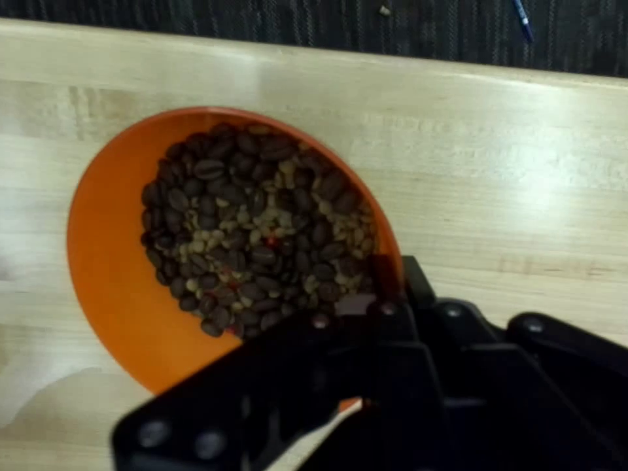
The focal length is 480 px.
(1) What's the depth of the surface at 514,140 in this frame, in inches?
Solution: The depth is 9.3in.
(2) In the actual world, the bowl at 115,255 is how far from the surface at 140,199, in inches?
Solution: Best guess: 1.0in.
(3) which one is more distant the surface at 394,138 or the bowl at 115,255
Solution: The surface at 394,138.
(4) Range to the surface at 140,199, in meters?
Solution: I'd estimate 0.199m.
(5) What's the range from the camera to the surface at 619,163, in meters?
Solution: Looks like 0.239m.
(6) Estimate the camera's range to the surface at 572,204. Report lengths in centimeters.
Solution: It's 24.5cm away.
